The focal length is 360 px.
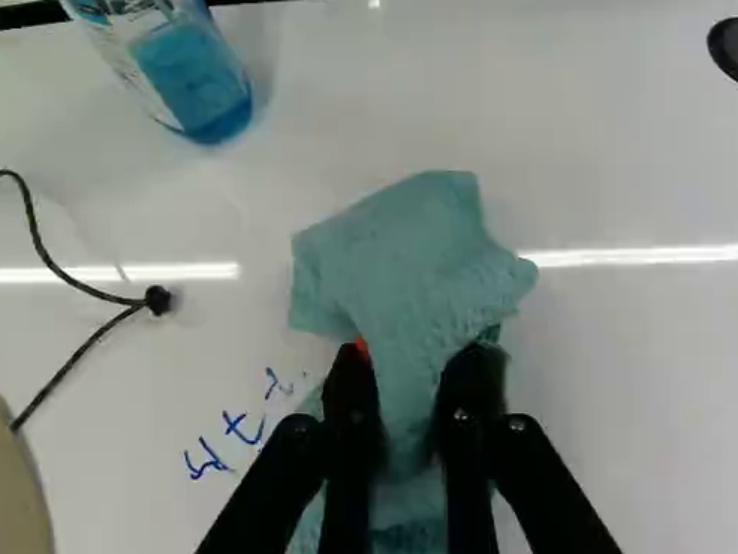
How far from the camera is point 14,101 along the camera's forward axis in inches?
12.26

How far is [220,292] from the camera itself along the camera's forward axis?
0.234 m

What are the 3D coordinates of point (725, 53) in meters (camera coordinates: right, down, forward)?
(0.290, -0.183, 0.254)

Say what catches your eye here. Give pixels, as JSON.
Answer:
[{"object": "dark cord", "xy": [35, 223]}, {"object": "towel", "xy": [416, 261]}]

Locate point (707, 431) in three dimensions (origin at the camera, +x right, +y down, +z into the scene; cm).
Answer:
(18.4, 8.5, 17.4)

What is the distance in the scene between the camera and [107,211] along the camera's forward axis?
26.3 cm

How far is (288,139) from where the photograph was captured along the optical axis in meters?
0.269

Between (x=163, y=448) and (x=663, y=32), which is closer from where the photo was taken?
(x=163, y=448)

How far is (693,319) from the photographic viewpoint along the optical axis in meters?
0.194

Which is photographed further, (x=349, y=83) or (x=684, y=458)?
(x=349, y=83)

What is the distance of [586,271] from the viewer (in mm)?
211

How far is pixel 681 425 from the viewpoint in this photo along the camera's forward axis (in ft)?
0.580

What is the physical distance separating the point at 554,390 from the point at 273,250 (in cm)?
19.1

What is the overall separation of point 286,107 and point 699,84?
32.2 cm

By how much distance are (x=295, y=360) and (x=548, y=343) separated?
14.8 centimetres

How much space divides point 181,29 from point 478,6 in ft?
0.783

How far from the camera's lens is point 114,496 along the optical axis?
0.201 meters

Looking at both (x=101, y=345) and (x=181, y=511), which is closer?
(x=181, y=511)
